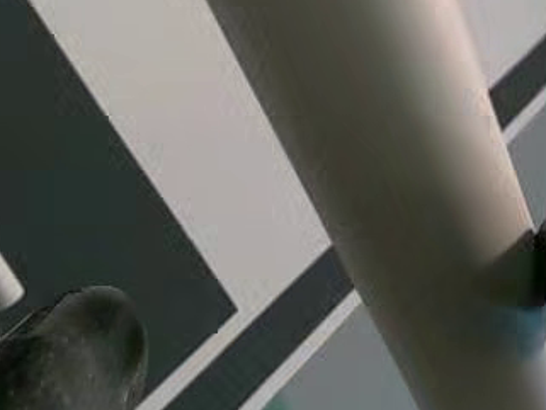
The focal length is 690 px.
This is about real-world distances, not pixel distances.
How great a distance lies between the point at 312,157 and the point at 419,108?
1.5 cm

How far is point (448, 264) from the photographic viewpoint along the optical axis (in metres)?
0.09

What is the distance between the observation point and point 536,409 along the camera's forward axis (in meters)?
0.10

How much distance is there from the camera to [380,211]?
0.295 ft

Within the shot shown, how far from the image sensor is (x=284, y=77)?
0.279 feet

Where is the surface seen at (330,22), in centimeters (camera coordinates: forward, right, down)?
(8.1, 0.7, -2.1)

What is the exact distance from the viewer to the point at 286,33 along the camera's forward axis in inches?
3.27

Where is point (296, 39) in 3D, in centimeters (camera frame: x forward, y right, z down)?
(8.3, 0.3, -2.0)

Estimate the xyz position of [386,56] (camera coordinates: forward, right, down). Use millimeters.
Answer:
(80, 13, -17)

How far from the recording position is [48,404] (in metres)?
0.07

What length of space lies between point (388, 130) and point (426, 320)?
0.091ft

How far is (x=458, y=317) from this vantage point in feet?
0.31

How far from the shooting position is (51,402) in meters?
0.07

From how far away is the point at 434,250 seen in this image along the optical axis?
91mm
